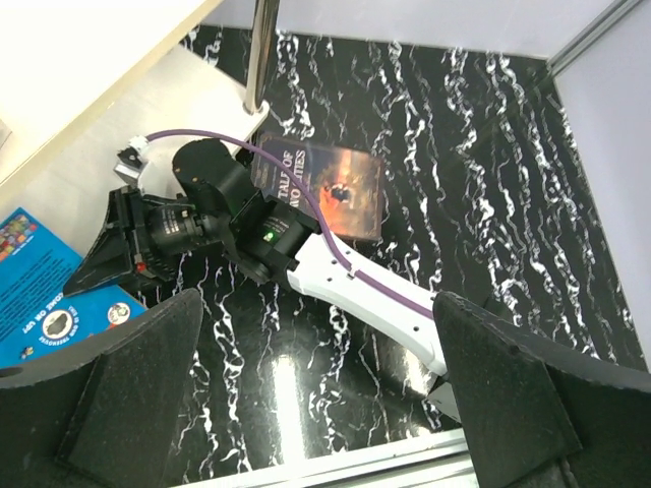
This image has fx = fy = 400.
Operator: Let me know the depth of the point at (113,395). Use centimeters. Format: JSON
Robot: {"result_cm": 8.4}
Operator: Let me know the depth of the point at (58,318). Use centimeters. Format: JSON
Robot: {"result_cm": 40.6}
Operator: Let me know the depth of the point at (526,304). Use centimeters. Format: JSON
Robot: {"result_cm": 68.0}
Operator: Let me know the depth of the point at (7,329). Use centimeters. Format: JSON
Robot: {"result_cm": 39.1}
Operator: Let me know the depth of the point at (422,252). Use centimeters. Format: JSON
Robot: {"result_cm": 65.6}
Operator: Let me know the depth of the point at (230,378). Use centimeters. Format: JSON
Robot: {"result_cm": 52.9}
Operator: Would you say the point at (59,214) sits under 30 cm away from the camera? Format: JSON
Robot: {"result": false}
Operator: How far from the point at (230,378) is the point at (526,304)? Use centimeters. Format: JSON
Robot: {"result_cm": 50.3}
